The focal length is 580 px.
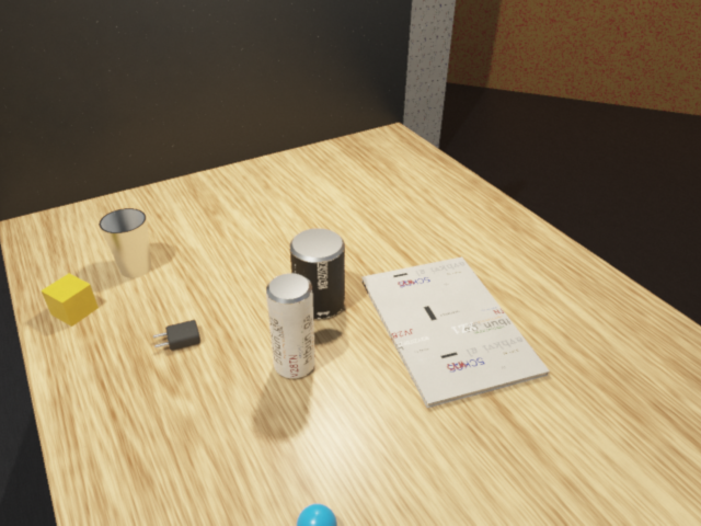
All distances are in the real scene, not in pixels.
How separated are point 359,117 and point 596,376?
2.480ft

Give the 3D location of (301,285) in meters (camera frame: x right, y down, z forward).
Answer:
(-0.056, 0.026, 0.668)

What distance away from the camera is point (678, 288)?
213.4cm

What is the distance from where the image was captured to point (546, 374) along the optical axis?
29.10 inches

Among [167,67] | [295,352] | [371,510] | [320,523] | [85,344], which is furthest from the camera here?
[167,67]

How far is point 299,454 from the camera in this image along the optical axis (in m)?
0.647

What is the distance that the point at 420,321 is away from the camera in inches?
31.56

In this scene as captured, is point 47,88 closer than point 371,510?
No

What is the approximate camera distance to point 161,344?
0.760 m

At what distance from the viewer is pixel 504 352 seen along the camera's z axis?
0.758m

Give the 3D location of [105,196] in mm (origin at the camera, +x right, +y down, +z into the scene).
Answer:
(-445, -120, 1062)

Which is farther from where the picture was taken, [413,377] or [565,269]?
[565,269]

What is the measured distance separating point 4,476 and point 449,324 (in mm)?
1344

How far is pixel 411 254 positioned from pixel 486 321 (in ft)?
0.613

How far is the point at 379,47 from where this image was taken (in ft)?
3.902

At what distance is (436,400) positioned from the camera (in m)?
0.696

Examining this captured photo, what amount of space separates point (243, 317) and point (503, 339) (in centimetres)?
35.9
